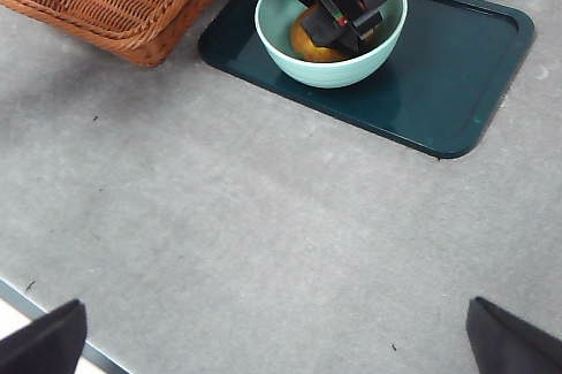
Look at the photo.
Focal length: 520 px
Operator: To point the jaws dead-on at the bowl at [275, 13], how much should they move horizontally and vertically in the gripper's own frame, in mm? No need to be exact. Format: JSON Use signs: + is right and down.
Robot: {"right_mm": -1, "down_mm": -53}
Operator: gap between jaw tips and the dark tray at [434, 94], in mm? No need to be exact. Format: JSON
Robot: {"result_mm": 347}
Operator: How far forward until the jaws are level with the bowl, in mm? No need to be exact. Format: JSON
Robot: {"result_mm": 358}
